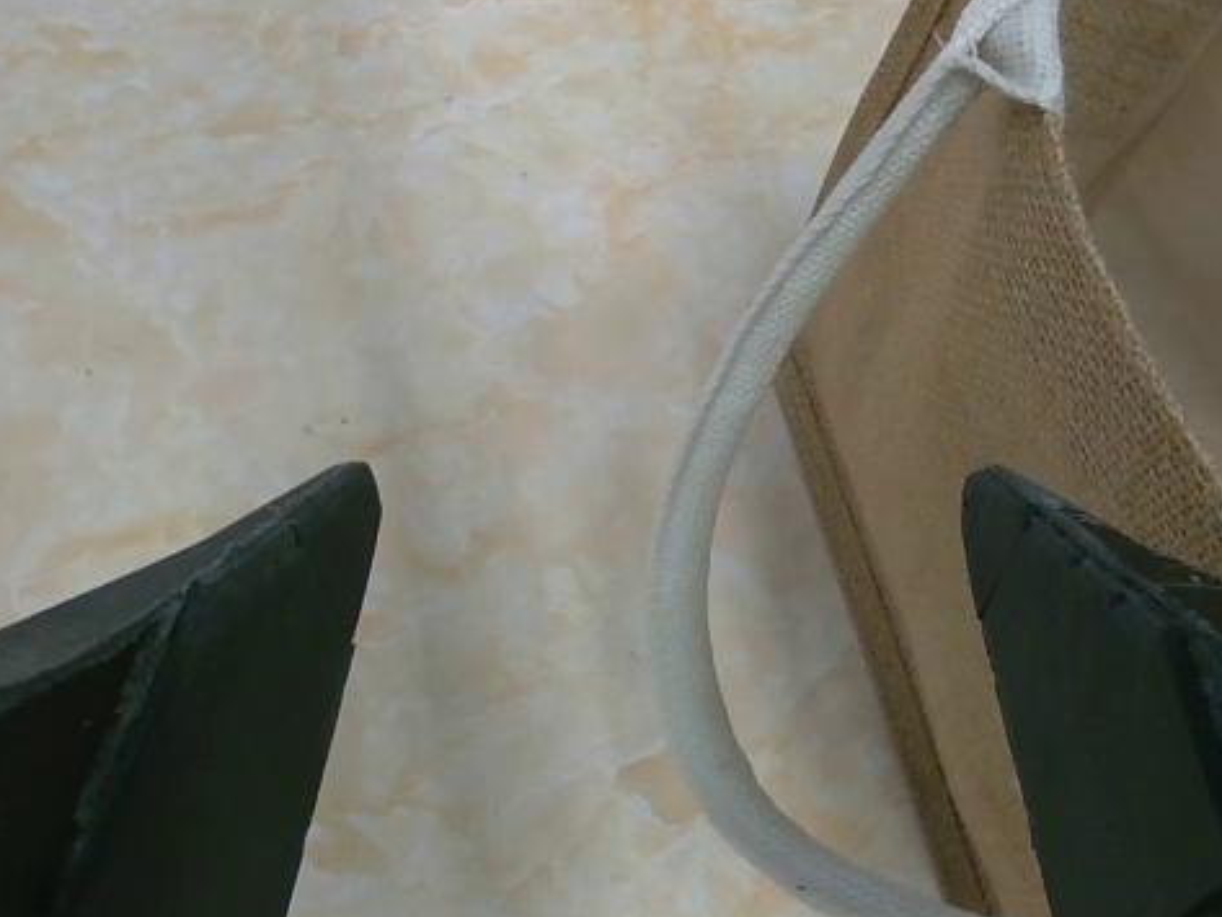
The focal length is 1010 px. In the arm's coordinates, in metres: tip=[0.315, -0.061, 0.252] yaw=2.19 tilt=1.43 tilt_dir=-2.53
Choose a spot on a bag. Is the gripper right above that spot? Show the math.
Bag: at (1096, 303)
Spot straight below the gripper: (628, 776)
Offset right in the image ≈ 0.065 m
Offset up in the image ≈ 0.029 m
Image right, in the arm's axes = (cos(yaw), sin(yaw)) = (cos(2.19), sin(2.19)) = (-0.580, 0.814)
Image up, in the arm's axes = (-sin(yaw), cos(yaw)) = (-0.814, -0.580)
Move = offset right · image right + offset up · image up = 0.065 · (-0.580, 0.814) + 0.029 · (-0.814, -0.580) = (-0.061, 0.036) m
New position = tip + move = (0.315, -0.061) + (-0.061, 0.036) = (0.254, -0.025) m
Length of the move = √((-0.061)² + 0.036²) = 0.071 m
Lined up (within 0.02 m)? 0.071 ≥ 0.02, so no
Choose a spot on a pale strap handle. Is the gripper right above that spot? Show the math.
Pale strap handle: at (1003, 45)
Spot straight below the gripper: (628, 776)
Offset right in the image ≈ 0.055 m
Offset up in the image ≈ 0.076 m
Image right, in the arm's axes = (cos(yaw), sin(yaw)) = (cos(2.19), sin(2.19)) = (-0.580, 0.814)
Image up, in the arm's axes = (-sin(yaw), cos(yaw)) = (-0.814, -0.580)
Move = offset right · image right + offset up · image up = 0.055 · (-0.580, 0.814) + 0.076 · (-0.814, -0.580) = (-0.094, 0.001) m
New position = tip + move = (0.315, -0.061) + (-0.094, 0.001) = (0.221, -0.060) m
Length of the move = √((-0.094)² + 0.001²) = 0.094 m
Lined up (within 0.02 m)? 0.094 ≥ 0.02, so no
